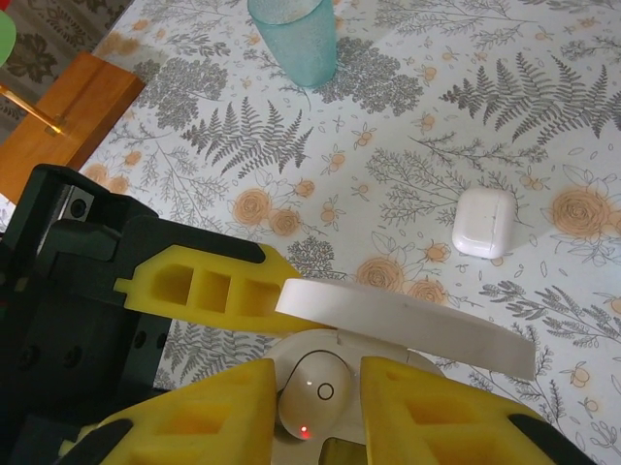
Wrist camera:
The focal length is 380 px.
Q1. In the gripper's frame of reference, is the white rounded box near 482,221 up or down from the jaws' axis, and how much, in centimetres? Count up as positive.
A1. -4.9

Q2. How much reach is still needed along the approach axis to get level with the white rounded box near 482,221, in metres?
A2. 0.209

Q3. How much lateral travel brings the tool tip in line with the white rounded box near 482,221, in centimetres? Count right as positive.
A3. +13.7

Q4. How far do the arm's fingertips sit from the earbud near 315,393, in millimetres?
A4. 4

